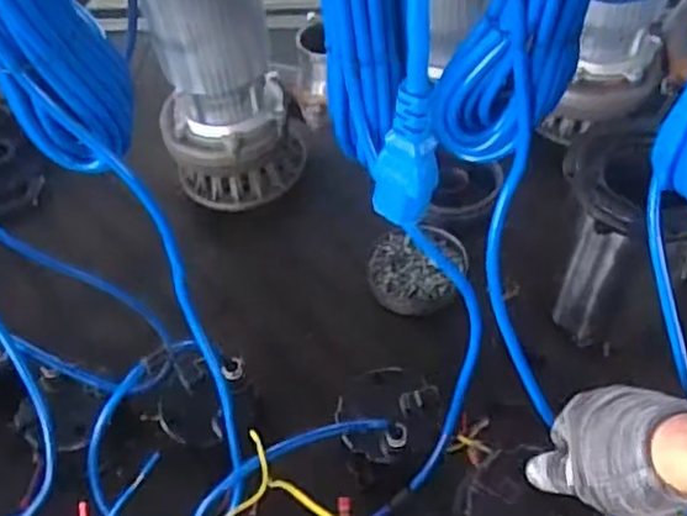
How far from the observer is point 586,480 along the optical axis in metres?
0.46

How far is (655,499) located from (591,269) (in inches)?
12.55

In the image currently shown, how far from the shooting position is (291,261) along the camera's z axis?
85.9 cm

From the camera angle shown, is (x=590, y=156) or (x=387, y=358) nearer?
(x=590, y=156)

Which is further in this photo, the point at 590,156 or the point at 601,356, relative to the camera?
the point at 601,356

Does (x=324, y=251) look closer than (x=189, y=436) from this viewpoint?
No

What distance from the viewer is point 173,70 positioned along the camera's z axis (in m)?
0.79

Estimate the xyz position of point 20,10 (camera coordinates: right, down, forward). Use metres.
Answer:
(-0.173, -0.132, 0.405)

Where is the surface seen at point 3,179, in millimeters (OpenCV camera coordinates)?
(-421, -97, 934)

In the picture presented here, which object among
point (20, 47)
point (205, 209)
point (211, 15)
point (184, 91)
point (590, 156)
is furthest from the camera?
point (205, 209)

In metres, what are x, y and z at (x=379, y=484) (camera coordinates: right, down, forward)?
(0.032, 0.202, 0.679)

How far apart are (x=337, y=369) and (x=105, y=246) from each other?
0.34 metres

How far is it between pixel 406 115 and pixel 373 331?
0.52 m

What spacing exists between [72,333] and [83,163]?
383 mm

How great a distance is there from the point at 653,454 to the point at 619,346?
0.37 meters

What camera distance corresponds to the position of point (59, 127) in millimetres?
458

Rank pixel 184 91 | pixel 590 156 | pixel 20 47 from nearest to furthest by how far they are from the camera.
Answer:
1. pixel 20 47
2. pixel 590 156
3. pixel 184 91

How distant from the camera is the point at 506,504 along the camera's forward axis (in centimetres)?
54.0

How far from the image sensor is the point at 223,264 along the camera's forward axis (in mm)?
866

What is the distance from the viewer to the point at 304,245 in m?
0.87

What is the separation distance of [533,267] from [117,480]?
49.0 centimetres

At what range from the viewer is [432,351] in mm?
751

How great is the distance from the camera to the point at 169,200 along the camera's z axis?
92.4 cm
